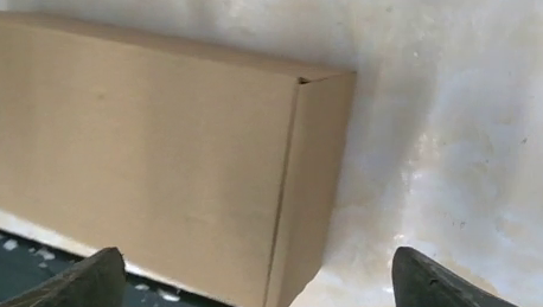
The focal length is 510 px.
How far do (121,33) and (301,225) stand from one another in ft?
0.382

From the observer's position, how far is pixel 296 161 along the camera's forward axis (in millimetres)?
174

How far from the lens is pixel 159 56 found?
0.620 feet

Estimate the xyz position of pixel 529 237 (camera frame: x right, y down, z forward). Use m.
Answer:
(0.099, 0.032, 0.193)

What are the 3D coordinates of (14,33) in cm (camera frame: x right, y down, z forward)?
(-10.8, -5.0, 21.8)

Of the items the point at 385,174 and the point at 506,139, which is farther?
the point at 385,174

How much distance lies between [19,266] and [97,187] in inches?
6.19

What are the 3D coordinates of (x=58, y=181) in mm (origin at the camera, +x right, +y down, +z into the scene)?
(-93, 13, 224)

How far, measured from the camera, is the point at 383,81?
20.6 cm

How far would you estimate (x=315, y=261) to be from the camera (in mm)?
224

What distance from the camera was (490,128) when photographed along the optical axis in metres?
0.192

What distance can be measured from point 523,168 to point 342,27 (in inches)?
3.47

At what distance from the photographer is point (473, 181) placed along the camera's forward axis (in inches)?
7.81

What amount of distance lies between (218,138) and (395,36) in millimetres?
80

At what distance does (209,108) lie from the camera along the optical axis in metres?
0.183

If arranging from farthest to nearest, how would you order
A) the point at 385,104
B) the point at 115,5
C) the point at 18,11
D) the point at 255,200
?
the point at 18,11, the point at 115,5, the point at 385,104, the point at 255,200

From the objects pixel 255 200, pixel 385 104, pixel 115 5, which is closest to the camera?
pixel 255 200

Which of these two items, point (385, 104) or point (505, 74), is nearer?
point (505, 74)

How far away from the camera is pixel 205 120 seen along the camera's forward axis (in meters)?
0.185

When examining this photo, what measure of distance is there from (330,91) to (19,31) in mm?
133

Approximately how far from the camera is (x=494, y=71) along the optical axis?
0.188 m

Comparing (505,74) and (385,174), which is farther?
(385,174)

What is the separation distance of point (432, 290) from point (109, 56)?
146 millimetres
